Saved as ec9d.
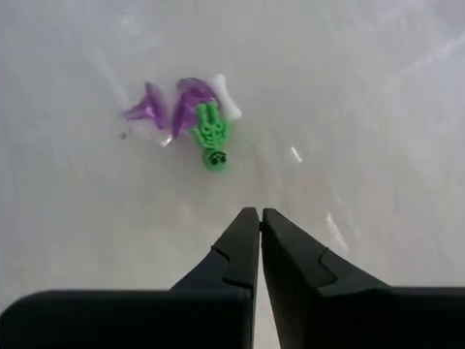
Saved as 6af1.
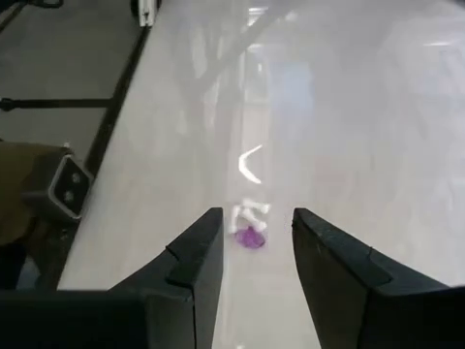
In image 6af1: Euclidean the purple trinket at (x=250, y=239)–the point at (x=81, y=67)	1.956 meters
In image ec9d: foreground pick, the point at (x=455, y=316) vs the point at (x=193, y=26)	the point at (x=455, y=316)
